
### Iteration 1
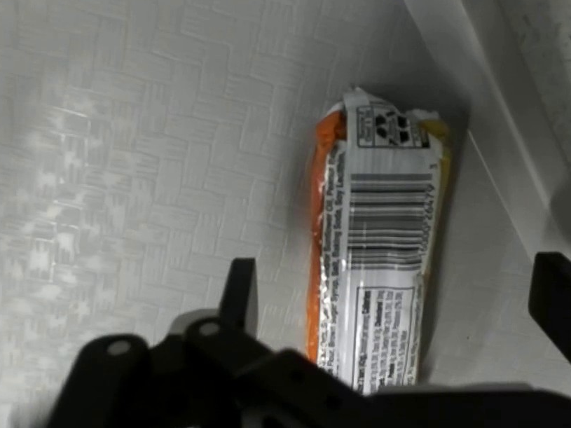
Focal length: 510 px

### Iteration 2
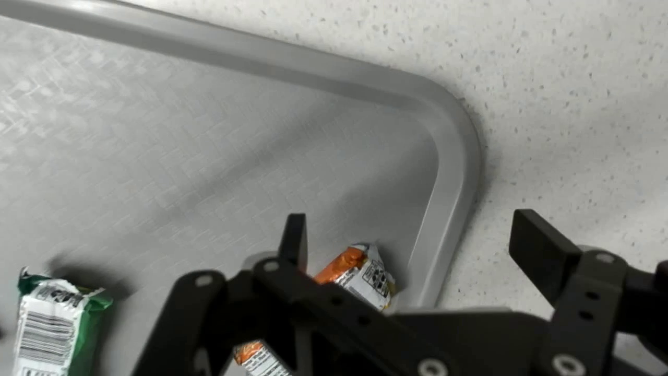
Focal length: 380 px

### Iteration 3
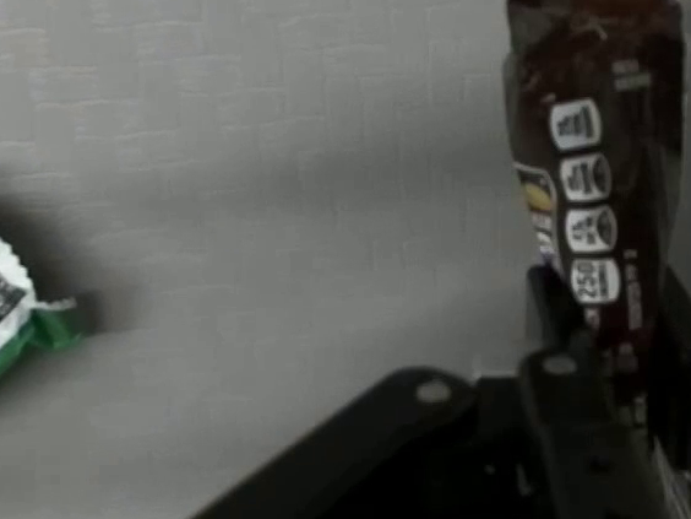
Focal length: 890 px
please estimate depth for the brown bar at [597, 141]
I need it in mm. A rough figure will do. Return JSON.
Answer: {"value_mm": 131}
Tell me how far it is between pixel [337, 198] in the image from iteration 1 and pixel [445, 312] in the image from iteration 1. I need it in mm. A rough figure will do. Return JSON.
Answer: {"value_mm": 79}
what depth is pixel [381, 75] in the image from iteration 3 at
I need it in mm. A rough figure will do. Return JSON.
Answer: {"value_mm": 211}
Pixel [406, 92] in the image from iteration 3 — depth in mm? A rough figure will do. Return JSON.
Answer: {"value_mm": 213}
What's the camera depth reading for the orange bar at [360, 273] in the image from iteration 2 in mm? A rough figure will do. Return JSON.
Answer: {"value_mm": 228}
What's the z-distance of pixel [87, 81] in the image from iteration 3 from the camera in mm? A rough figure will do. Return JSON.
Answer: {"value_mm": 210}
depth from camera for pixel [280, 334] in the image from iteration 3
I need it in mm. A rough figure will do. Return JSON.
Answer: {"value_mm": 238}
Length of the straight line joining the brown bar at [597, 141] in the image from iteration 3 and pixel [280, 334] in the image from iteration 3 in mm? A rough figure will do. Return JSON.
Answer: {"value_mm": 126}
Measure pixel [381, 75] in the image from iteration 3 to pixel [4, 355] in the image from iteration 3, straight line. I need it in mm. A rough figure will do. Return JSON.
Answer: {"value_mm": 106}
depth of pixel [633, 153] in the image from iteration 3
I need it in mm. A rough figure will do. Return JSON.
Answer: {"value_mm": 131}
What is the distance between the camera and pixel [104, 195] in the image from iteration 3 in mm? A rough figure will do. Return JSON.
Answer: {"value_mm": 221}
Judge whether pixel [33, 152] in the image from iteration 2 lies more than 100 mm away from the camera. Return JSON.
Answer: {"value": true}
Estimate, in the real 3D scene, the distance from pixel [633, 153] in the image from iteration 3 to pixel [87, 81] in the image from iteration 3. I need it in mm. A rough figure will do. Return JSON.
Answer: {"value_mm": 131}
